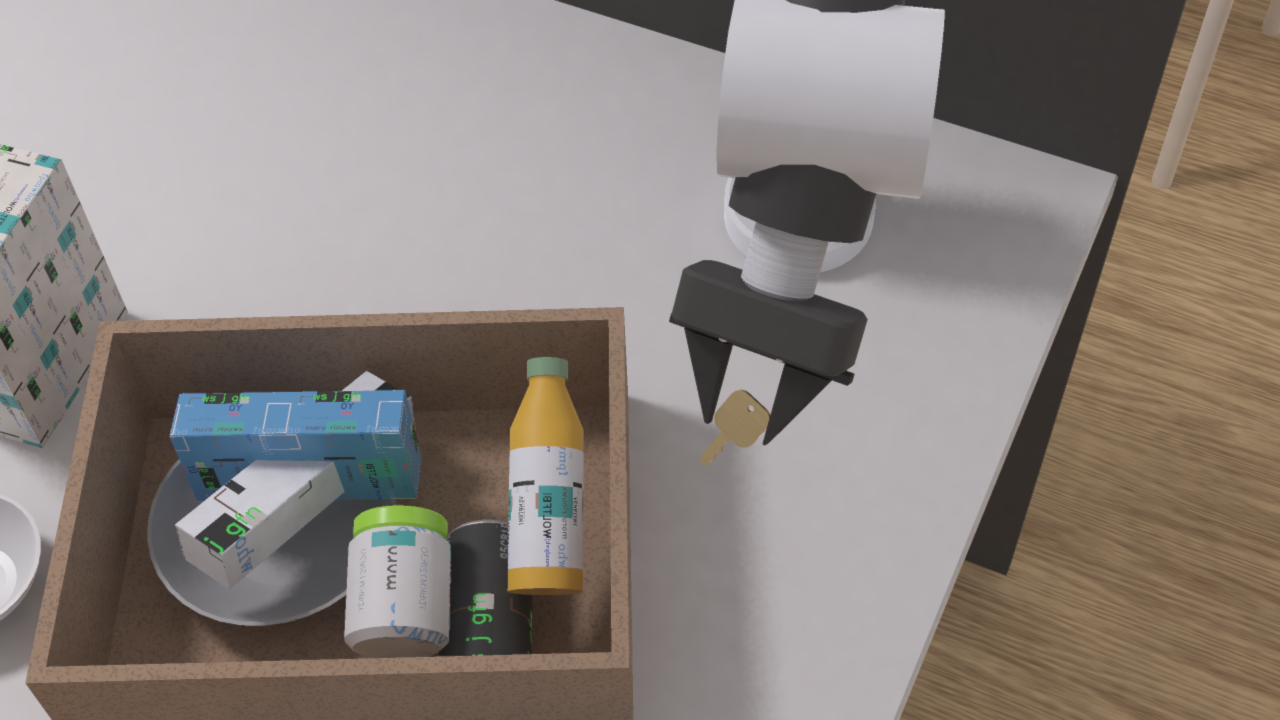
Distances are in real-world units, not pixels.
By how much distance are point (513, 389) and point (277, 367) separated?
7.31 inches

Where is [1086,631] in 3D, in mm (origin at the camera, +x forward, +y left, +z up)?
(2085, -539, -328)

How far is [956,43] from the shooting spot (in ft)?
4.933

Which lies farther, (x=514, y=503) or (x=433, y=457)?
(x=433, y=457)

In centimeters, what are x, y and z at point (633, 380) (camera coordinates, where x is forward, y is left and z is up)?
(142.1, 0.5, -1.7)

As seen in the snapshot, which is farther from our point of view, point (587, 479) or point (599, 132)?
point (599, 132)

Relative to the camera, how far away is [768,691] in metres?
1.256

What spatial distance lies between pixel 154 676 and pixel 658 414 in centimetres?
45.5

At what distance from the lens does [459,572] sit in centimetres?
124.7

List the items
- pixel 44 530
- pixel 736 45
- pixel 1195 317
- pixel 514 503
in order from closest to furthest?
pixel 736 45
pixel 514 503
pixel 44 530
pixel 1195 317

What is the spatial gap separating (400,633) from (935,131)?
0.709 meters

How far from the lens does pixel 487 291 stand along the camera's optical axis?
1.478 metres

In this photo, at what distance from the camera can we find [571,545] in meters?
1.214

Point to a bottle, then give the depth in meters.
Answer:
[546,486], 1.216 meters

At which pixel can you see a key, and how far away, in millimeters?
(737, 423), 974 millimeters

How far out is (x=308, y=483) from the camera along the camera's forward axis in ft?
4.105

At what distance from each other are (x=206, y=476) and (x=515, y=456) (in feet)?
0.787

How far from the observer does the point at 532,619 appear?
4.237 feet

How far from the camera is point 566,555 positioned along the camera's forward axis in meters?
1.210
